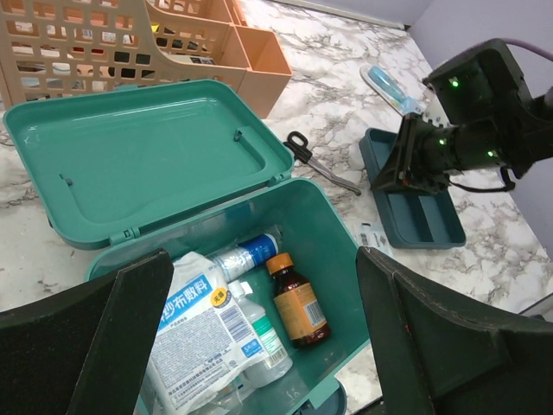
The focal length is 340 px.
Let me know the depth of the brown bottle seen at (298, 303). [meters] 0.353 meters
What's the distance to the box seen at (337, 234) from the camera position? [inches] 12.9 inches
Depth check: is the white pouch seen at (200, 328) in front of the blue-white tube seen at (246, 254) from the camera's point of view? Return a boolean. true
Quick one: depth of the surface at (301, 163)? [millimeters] 508 millimeters
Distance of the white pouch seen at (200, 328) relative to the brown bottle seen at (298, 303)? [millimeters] 117 millimeters
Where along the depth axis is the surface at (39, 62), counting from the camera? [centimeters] 31.6 centimeters
